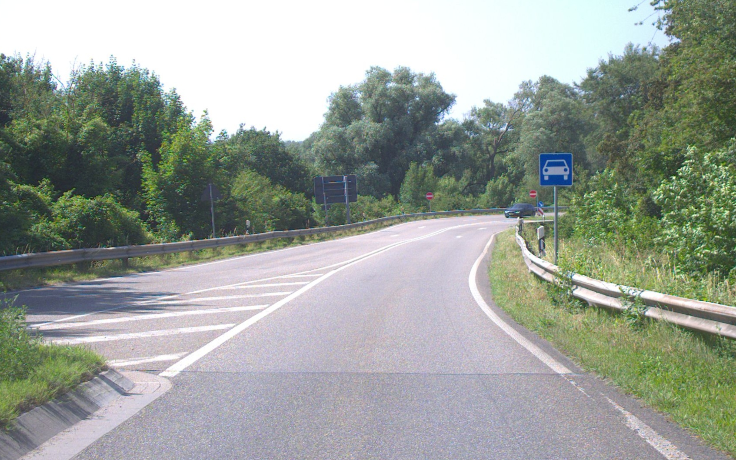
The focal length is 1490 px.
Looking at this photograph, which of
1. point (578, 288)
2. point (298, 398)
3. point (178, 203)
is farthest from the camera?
point (178, 203)

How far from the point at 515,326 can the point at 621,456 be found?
10.4 m

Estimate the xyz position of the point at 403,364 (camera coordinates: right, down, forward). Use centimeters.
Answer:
(35, 130, 1450)

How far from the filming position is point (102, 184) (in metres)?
61.4

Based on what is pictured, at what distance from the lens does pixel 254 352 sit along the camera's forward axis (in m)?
15.4

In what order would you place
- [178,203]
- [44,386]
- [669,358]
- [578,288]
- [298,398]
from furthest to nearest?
1. [178,203]
2. [578,288]
3. [669,358]
4. [298,398]
5. [44,386]

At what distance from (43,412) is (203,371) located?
358 cm

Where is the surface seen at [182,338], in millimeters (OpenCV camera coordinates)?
(-2142, 1235, 17172)

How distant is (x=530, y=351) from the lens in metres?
16.0

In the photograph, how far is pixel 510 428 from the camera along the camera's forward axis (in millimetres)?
10399

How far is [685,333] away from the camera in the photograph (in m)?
15.9

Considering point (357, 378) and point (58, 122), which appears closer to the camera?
point (357, 378)

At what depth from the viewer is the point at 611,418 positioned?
1082cm

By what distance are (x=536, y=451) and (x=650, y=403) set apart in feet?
8.76

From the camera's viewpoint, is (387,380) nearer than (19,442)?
No

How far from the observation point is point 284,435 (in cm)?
983

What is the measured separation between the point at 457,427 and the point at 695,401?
6.81ft

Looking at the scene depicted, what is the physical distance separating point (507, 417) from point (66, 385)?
320cm

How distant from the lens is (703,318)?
50.6ft

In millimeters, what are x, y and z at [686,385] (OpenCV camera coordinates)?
(2571, 1245, 12037)

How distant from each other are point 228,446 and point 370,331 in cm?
900

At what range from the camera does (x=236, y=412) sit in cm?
1095

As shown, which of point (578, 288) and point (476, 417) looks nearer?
point (476, 417)
